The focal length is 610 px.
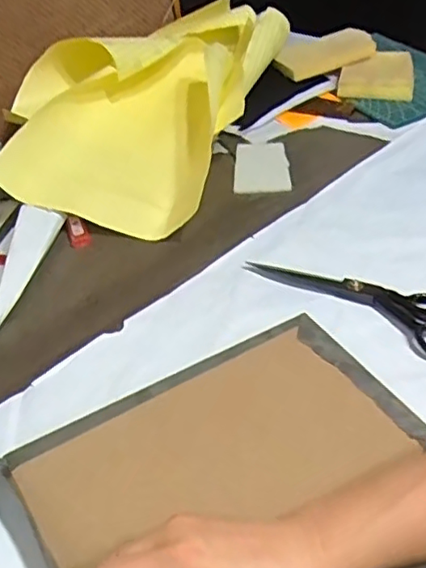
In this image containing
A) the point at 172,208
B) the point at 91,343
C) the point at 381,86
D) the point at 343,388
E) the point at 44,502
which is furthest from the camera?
the point at 381,86

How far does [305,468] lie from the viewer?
48.0cm

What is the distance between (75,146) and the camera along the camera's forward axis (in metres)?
0.807

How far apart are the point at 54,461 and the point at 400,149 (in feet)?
1.976

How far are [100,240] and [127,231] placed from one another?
0.114 feet

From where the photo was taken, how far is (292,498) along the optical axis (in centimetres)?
46.7

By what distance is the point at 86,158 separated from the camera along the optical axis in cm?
81.0

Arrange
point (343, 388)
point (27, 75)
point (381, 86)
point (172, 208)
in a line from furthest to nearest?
point (381, 86) → point (27, 75) → point (172, 208) → point (343, 388)

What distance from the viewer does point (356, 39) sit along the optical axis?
1.030 m

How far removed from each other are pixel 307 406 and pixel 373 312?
0.143m

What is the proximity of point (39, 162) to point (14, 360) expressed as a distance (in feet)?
0.916

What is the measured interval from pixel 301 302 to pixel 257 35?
0.488 meters

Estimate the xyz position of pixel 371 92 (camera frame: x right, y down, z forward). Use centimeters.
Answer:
(24.4, -29.5, 96.7)

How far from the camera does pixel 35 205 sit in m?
0.729

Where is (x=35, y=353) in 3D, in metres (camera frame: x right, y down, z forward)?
(-0.177, 0.069, 0.600)

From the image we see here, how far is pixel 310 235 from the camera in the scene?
0.692 metres

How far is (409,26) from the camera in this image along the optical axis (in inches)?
53.87

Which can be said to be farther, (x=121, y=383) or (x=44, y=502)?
(x=121, y=383)

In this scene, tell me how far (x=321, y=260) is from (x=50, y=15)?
553 millimetres

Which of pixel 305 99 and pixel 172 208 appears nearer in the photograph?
pixel 172 208

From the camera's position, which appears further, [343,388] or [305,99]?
[305,99]

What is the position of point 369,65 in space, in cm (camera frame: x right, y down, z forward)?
(25.0, -35.0, 100.7)

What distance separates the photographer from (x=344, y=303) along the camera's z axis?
62.1 cm
